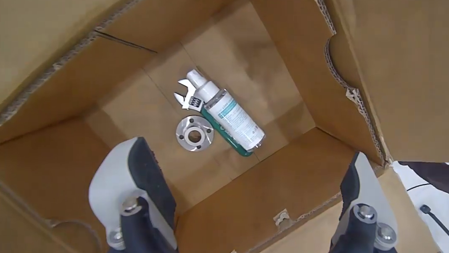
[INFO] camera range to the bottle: 264 mm
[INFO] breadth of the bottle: 36 mm
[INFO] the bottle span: 138 mm
